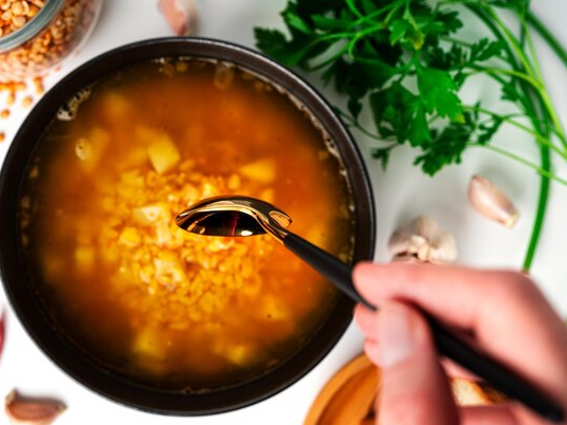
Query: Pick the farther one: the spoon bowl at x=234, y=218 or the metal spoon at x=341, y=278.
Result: the spoon bowl
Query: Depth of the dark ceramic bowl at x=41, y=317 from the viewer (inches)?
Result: roughly 19in
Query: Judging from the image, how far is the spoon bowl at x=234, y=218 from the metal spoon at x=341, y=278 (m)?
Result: roughly 0.09m
